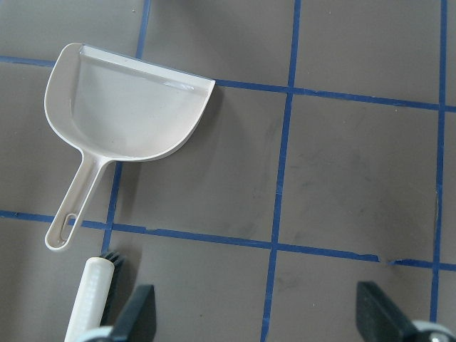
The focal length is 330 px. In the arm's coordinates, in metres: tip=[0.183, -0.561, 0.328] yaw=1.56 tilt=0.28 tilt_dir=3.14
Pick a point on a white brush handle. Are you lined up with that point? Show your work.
White brush handle: pixel (98, 270)
Going straight down, the gripper lands at: (240, 251)
Gap right in the image ~ -0.184 m
Gap up in the image ~ -0.018 m
Image right, in the arm's axes = (cos(yaw), sin(yaw)) = (cos(1.56), sin(1.56)) = (0.011, 1.000)
Image up, in the arm's axes = (-sin(yaw), cos(yaw)) = (-1.000, 0.011)
Move = gap right * image right + gap up * image up = -0.184 * (0.011, 1.000) + (-0.018) * (-1.000, 0.011) = (0.016, -0.184) m
Goal = tip + move = (0.183, -0.561) + (0.016, -0.184) = (0.199, -0.745) m
Length of the move = sqrt(0.016**2 + (-0.184)**2) = 0.185 m
Lined up (within 0.02 m)? 0.185 >= 0.02, so no
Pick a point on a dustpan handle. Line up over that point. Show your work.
Dustpan handle: pixel (59, 238)
Going straight down, the gripper lands at: (240, 251)
Gap right in the image ~ -0.241 m
Gap up in the image ~ 0.023 m
Image right, in the arm's axes = (cos(yaw), sin(yaw)) = (cos(1.56), sin(1.56)) = (0.011, 1.000)
Image up, in the arm's axes = (-sin(yaw), cos(yaw)) = (-1.000, 0.011)
Move = gap right * image right + gap up * image up = -0.241 * (0.011, 1.000) + 0.023 * (-1.000, 0.011) = (-0.026, -0.241) m
Goal = tip + move = (0.183, -0.561) + (-0.026, -0.241) = (0.157, -0.802) m
Length of the move = sqrt((-0.026)**2 + (-0.241)**2) = 0.242 m
Lined up already (within 0.02 m)? 0.242 >= 0.02, so no
